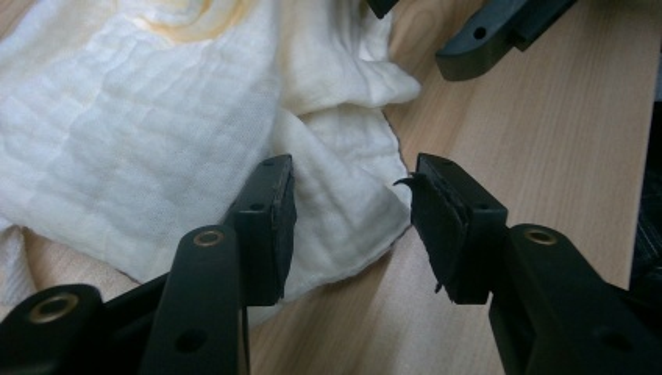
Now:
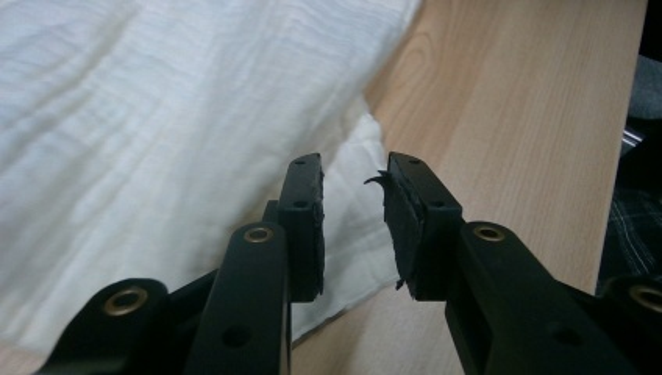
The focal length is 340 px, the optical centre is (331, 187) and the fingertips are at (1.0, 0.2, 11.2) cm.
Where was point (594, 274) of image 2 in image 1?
[627, 262]
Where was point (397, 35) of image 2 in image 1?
out of view
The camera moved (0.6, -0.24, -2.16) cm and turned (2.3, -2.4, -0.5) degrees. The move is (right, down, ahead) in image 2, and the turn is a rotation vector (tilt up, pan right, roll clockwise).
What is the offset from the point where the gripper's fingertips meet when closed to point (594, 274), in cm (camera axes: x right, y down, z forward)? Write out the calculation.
In image 1: (627, 262)
Lens distortion: small
Corrected for the turn = (627, 262) rotated by (-2.3, 2.4, 0.5) degrees = (655, 282)
Shift in x = 655 - 594 = 61 px
Pixels from centre = 655 - 331 = 324 px
Depth = (focal length * move right - pixels from centre * move ahead) / shift = (340 * 0.6 - 324 * (-2.16)) / 61 = (204 - (-699.84)) / 61 = 903.84 / 61 = 14.8 cm
Right of the camera: about 11.6 cm
Down from the camera: about 3.8 cm
Offset = (right, down, depth) - fingertips = (11.6, 3.8, 14.8) - (1.0, 0.2, 11.2) = (10.6, 3.6, 3.6) cm
Between the fingers? no
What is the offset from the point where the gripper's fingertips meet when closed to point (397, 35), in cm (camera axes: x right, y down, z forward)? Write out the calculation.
In image 1: out of view, so can't triangulate
Depth by eye: about 18.6 cm
Right of the camera = (x - centre x) * depth / focal length = (397 - 331) * 18.6 / 340 = 3.6 cm
Down from the camera = (y - centre y) * depth / focal length = (35 - 187) * 18.6 / 340 = -8.3 cm
Offset = (right, down, depth) - fingertips = (3.6, -8.3, 18.6) - (1.0, 0.2, 11.2) = (2.6, -8.5, 7.4) cm
Between the fingers? no
